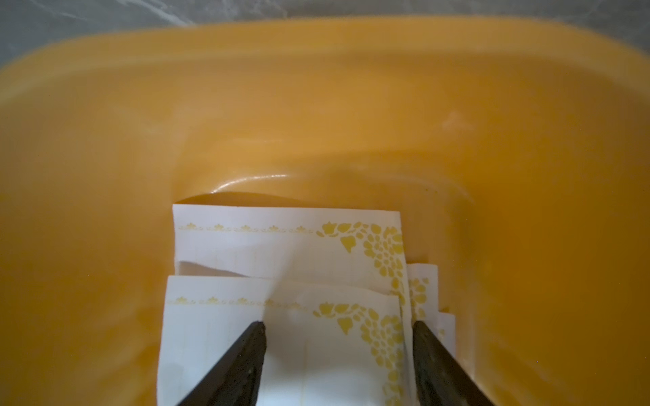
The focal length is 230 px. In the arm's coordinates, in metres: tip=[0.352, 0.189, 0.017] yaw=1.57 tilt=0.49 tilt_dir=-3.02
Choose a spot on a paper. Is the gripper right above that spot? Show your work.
Paper: pixel (335, 337)
Spot straight below the gripper: (333, 334)
Gap right in the image ≈ 0.000 m
Gap up in the image ≈ -0.001 m
Image right, in the arm's axes = (cos(yaw), sin(yaw)) = (cos(1.57), sin(1.57)) = (0.001, 1.000)
Image up, in the arm's axes = (-sin(yaw), cos(yaw)) = (-1.000, 0.001)
Move = gap right × image right + gap up × image up = 0.000 × (0.001, 1.000) + (-0.001) × (-1.000, 0.001) = (0.001, 0.000) m
New position = tip + move = (0.352, 0.189) + (0.001, 0.000) = (0.353, 0.189) m
Distance to move = √(0.001² + 0.000²) = 0.001 m
Lined up (within 0.02 m)? 0.001 < 0.02, so yes
